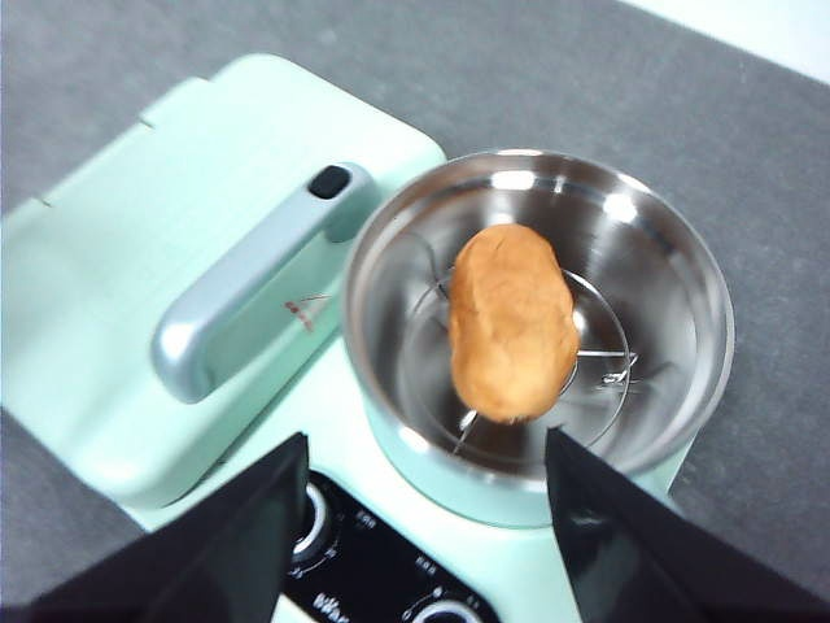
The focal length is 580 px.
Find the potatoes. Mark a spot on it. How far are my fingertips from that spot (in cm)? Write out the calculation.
Where the fingertips would meet: at (430, 450), depth ≈ 12.3 cm
Potatoes: at (512, 321), depth ≈ 23.4 cm
Ahead = object depth − fingertip depth = 23.4 − 12.3 = 11.1 cm
Right of the fingertips ≈ 3.4 cm
Down from the fingertips ≈ -2.5 cm
Distance = √(ahead² + right² + down²) = √(11.1² + 3.4² + (-2.5)²) = 11.9 cm
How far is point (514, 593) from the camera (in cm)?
26.0
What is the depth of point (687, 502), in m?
0.333
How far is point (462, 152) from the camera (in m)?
0.464
